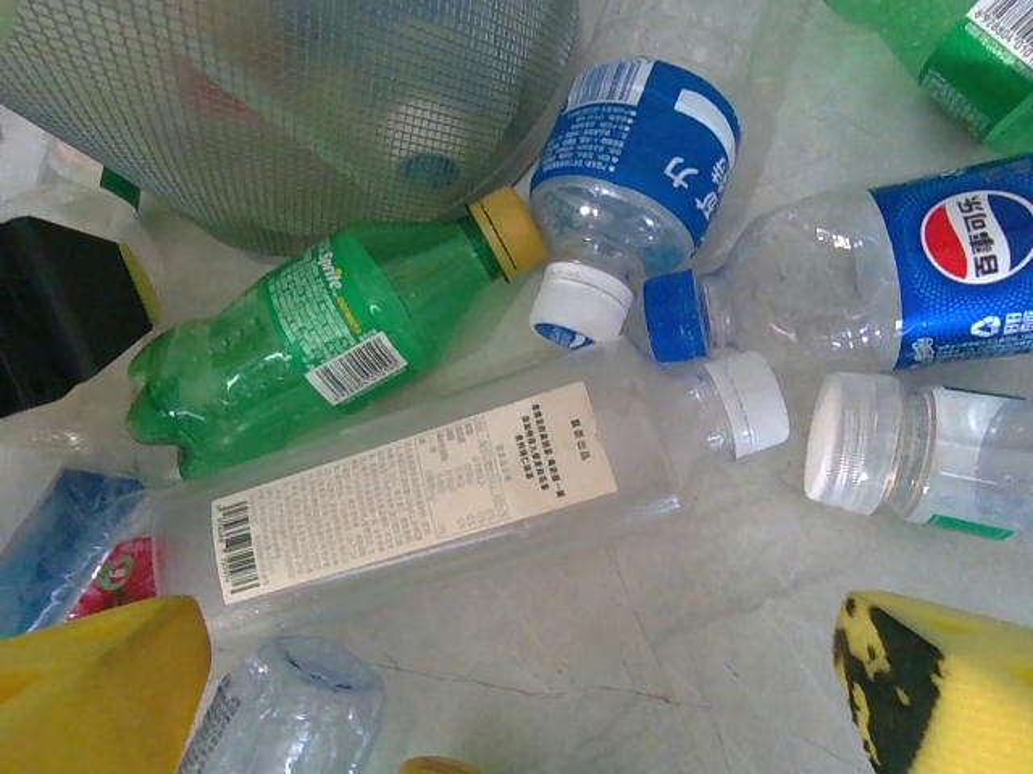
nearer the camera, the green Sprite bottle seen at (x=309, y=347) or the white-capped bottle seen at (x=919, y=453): white-capped bottle
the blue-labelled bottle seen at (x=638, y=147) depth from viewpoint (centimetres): 19.5
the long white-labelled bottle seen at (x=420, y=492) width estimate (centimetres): 5.1
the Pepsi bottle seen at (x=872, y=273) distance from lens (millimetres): 176
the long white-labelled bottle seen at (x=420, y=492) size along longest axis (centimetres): 20.4
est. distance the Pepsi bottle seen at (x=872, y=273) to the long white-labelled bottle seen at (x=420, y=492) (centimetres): 14.3
